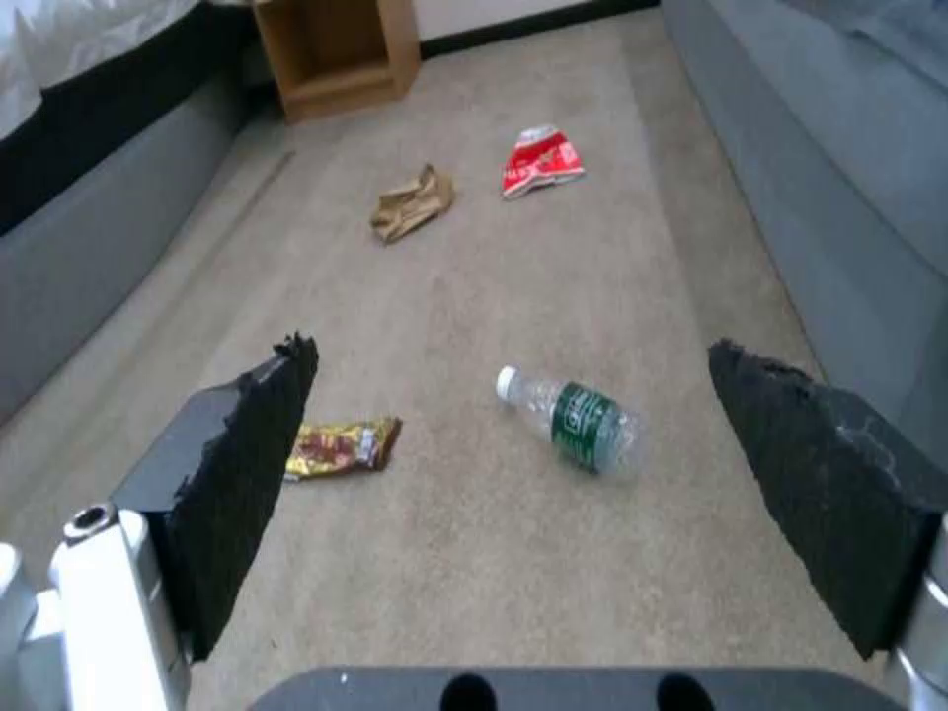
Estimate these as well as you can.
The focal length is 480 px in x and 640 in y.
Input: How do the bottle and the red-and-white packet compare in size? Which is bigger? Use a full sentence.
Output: When the bottle is compared to the red-and-white packet, the one with the greater longest dimension is the bottle.
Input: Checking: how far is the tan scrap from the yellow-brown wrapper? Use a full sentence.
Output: In the real scene, the tan scrap and the yellow-brown wrapper are separated by 461 mm, point to point.
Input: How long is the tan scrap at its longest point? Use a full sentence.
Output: The longest side of the tan scrap is approximately 180 mm.
